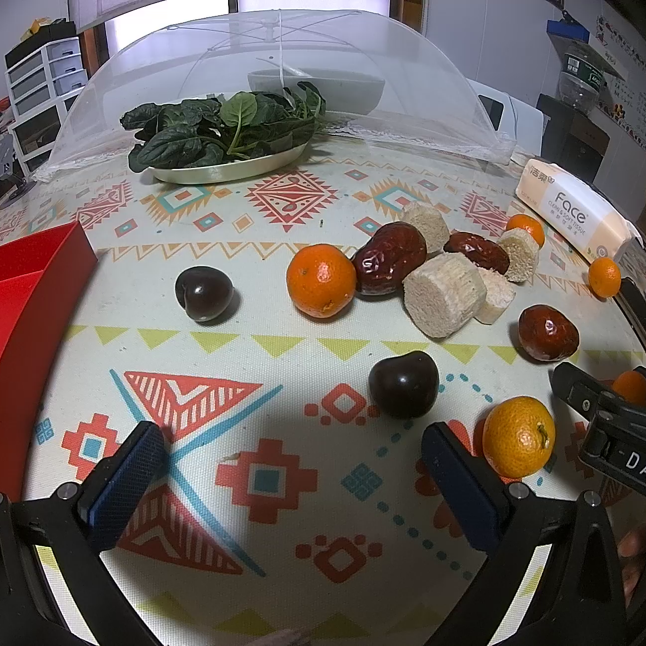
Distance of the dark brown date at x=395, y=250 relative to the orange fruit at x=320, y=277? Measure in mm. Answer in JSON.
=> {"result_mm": 43}
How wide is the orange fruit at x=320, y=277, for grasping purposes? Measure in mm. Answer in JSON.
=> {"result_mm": 31}
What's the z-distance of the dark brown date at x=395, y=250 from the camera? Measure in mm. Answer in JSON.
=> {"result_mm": 138}
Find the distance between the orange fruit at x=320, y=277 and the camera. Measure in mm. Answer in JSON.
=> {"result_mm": 126}
